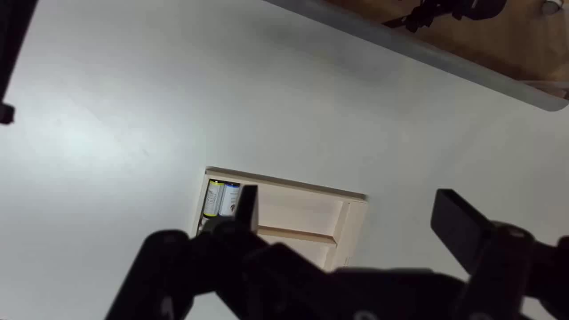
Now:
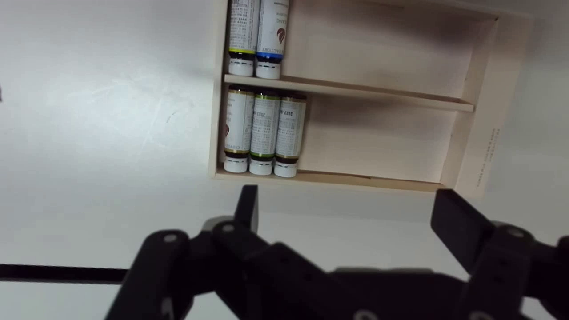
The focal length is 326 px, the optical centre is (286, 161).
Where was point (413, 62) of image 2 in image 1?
[306, 217]
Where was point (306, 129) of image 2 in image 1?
hidden
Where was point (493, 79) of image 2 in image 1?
[347, 231]
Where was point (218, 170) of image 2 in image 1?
hidden
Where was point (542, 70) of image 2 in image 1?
[378, 223]
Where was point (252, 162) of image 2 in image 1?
hidden
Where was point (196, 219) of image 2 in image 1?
hidden
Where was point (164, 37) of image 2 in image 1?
[168, 201]
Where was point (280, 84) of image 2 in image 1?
hidden
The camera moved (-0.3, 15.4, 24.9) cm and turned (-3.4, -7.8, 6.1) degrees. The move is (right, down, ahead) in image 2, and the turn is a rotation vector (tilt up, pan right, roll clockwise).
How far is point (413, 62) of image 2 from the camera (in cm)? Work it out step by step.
In image 1: (306, 217)
Lens distortion: small
With the camera's turn undone = (306, 217) rotated by (3.4, 7.8, -6.1) degrees = (356, 193)
Shift in y = 193 - 62 = 131 px
Pixels from centre = 193 - 161 = 32 px
Depth = (focal length * move down - pixels from centre * move ahead) / shift = (326 * 15.4 - 32 * 24.9) / 131 = (5020.4 - 796.8) / 131 = 4223.6 / 131 = 32.2 cm
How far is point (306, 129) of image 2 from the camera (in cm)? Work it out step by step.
In image 1: hidden, so can't triangulate
Estimated depth: about 32.2 cm
